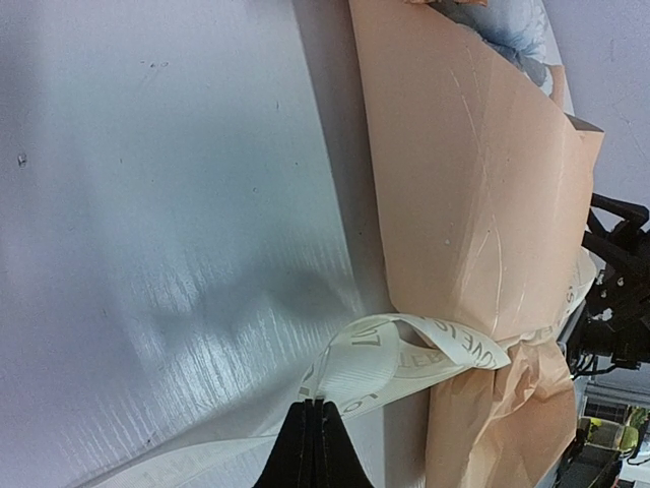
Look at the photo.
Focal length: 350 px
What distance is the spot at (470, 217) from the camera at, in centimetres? 12.8
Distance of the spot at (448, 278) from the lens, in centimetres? 14.0
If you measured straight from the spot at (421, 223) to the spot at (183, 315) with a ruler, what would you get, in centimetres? 10.5
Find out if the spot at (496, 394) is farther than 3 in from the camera yes
